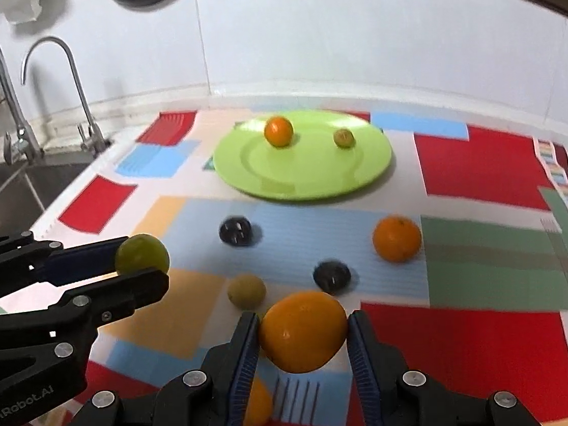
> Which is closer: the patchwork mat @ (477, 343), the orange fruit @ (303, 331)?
The orange fruit.
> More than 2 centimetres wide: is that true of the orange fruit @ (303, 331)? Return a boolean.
True
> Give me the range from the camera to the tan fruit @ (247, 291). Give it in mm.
Roughly 221 millimetres.
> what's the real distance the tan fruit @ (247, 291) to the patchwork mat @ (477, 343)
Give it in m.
Roughly 0.177 metres.
